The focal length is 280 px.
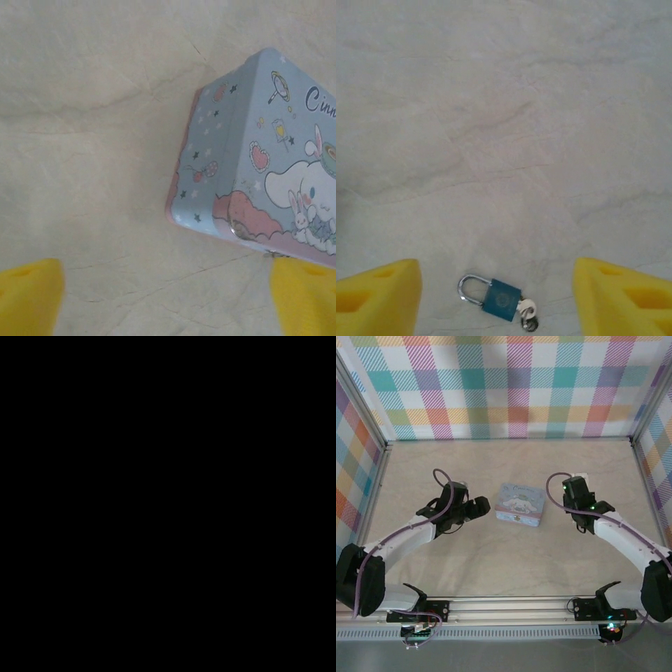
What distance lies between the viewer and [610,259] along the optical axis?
250 mm

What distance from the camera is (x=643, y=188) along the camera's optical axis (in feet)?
0.932

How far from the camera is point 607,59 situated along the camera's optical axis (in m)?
0.336

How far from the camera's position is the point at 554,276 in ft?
0.766

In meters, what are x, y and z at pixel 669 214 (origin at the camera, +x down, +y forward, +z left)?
(0.046, 0.281, -0.166)

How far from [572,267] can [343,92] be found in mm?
259

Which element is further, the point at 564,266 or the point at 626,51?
the point at 626,51

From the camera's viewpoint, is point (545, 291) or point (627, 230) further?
point (627, 230)

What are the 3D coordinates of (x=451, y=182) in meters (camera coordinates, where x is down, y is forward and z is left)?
(0.013, 0.241, 0.047)

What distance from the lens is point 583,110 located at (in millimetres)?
301

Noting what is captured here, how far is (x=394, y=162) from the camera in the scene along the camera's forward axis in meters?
0.235

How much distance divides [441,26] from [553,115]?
6.14 inches

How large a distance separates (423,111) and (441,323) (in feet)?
0.595

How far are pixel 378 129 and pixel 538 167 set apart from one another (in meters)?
0.151

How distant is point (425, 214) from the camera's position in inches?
8.91

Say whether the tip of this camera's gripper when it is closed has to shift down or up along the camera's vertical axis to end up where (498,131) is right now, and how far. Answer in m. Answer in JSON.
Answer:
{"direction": "up", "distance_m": 0.071}

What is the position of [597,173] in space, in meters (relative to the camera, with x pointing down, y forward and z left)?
(0.006, 0.278, -0.093)

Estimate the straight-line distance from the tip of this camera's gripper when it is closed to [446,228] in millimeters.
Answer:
142

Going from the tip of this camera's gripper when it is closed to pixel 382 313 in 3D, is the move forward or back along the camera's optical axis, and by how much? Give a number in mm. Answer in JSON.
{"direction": "back", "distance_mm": 28}

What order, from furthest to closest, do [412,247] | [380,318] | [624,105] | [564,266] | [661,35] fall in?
1. [661,35]
2. [624,105]
3. [564,266]
4. [412,247]
5. [380,318]

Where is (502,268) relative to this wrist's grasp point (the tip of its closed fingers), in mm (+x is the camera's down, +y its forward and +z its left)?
(48, 133, -2)

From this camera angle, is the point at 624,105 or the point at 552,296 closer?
the point at 552,296

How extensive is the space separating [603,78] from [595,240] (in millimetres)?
187

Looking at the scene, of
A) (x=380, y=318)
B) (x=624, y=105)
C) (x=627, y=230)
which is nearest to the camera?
(x=380, y=318)

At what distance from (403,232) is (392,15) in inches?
9.00

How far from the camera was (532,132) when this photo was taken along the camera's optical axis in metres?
0.277

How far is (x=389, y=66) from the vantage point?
0.266 metres
